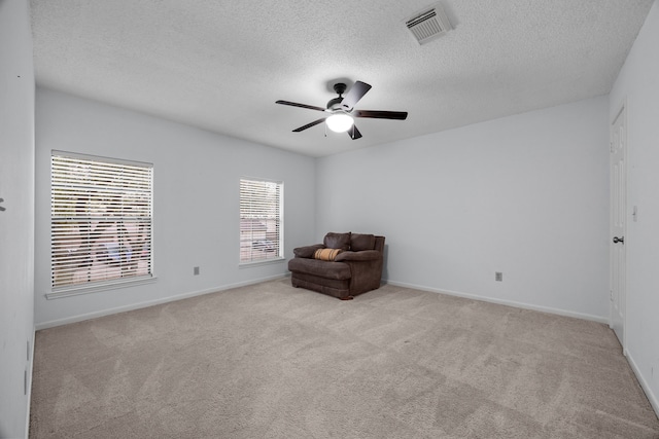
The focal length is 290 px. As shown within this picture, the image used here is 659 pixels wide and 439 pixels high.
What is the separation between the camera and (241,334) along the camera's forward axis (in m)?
2.94

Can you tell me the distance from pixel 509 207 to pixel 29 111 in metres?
5.04

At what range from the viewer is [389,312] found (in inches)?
144

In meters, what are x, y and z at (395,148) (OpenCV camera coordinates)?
(1.18, -1.26, 5.13)

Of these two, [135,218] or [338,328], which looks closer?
[338,328]

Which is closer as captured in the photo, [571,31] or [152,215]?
[571,31]

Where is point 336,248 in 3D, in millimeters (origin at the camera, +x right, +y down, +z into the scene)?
(120, 515, 5164)

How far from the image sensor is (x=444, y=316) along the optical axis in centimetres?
350

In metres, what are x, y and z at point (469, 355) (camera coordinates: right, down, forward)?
(1.21, 1.18, 2.50)

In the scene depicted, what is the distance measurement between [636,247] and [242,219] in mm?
4864

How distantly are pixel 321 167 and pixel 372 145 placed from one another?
52.8 inches

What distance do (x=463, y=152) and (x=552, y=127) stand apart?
107 cm

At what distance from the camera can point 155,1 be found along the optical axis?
74.4 inches

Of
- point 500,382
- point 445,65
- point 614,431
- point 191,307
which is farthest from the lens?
point 191,307

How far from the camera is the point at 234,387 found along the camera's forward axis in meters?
2.03

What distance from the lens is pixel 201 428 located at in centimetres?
163

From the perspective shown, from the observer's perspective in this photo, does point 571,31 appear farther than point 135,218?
No

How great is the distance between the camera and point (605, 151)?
3.29 meters

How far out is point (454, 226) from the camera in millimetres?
4434

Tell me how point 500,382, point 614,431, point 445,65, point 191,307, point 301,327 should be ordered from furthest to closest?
point 191,307 → point 301,327 → point 445,65 → point 500,382 → point 614,431

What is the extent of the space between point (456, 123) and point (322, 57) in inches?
102

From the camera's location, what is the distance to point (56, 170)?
3.21 meters

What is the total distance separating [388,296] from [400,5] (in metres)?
3.58
